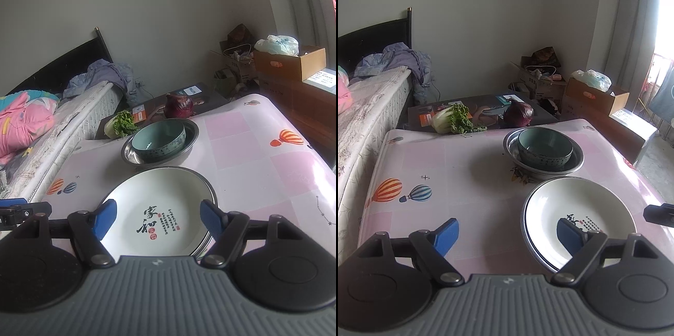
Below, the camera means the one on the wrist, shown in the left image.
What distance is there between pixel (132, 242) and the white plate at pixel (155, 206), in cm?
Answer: about 6.9cm
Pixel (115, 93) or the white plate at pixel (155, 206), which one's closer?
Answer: the white plate at pixel (155, 206)
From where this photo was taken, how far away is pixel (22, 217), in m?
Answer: about 0.156m
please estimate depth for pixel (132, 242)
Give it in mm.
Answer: about 268mm
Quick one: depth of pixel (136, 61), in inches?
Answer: about 64.3in
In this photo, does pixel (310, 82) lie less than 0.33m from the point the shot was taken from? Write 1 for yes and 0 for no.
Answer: 0
